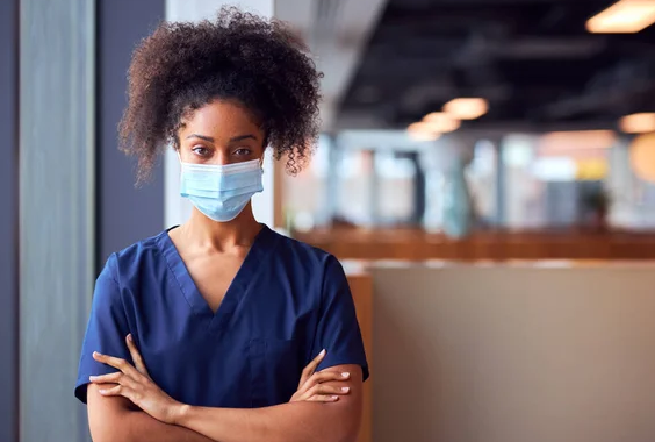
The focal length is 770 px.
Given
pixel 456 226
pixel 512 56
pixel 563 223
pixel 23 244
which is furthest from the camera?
pixel 563 223

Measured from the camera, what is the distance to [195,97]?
1.31 metres

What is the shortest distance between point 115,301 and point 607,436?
194 cm

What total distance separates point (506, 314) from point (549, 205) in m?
13.5

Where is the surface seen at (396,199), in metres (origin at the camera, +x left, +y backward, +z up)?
(-1.42, -15.80, 0.44)

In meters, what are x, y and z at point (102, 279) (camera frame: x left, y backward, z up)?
(0.39, -1.34, -0.10)

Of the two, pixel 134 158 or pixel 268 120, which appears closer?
pixel 268 120

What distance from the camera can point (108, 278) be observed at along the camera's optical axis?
4.37 feet

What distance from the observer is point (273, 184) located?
6.90 feet

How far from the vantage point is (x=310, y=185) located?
16.7m

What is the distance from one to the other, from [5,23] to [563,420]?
2091 millimetres

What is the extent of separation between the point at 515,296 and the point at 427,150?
1202 centimetres

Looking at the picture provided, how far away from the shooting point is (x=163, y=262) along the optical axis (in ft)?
4.51

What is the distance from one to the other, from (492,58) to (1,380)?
6.46 m

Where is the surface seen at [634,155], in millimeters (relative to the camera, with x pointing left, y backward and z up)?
(-4676, -11722, 999)

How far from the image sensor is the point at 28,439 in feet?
6.34

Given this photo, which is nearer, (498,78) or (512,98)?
(498,78)

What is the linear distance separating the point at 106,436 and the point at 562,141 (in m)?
15.8

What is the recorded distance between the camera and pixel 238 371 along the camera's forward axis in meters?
1.29

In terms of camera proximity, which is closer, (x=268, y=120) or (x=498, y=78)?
(x=268, y=120)

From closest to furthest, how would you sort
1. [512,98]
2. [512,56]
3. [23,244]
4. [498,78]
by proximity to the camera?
[23,244] < [512,56] < [498,78] < [512,98]

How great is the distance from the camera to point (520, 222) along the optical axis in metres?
15.6

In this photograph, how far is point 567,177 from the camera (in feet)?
51.3
